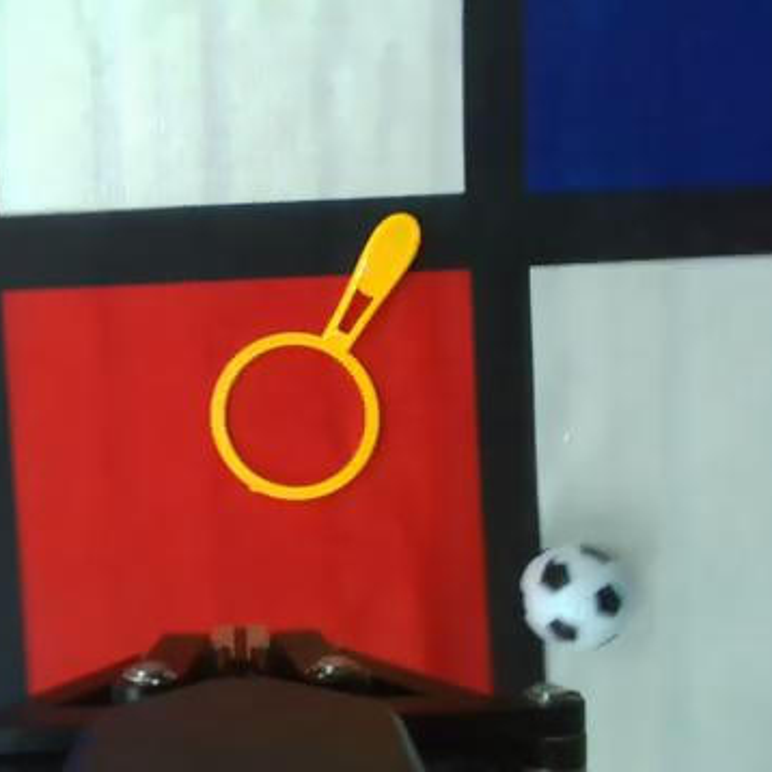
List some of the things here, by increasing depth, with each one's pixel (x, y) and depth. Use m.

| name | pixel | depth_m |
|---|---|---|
| small soccer ball | [574, 596] | 0.337 |
| yellow magnifying glass | [391, 249] | 0.351 |

